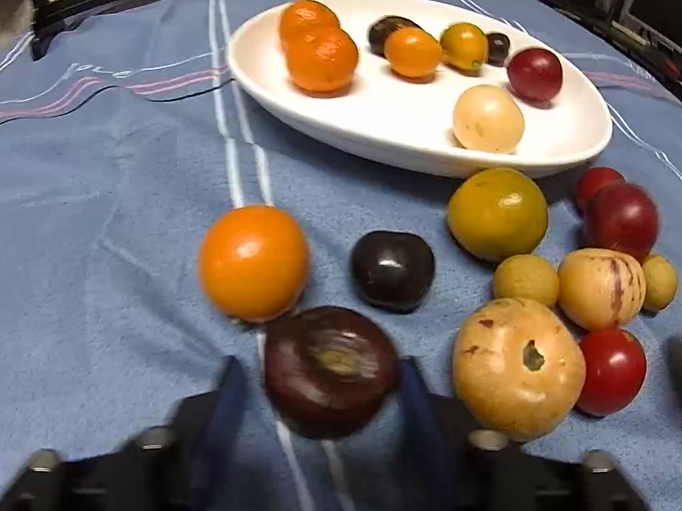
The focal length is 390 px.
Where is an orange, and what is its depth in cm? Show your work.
Pixel: (255, 256)
Edges: (253, 205), (253, 322)
Apparent size = 322 - 205 = 117 px
True size ≈ 3.8 cm
Distance = focal length × true size / apparent size = 390 × 3.8 / 117 = 12.7 cm
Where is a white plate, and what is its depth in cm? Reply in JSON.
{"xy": [396, 122], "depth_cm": 20.5}
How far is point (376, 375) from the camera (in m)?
0.11
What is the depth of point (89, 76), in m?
0.24
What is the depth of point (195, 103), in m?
0.23
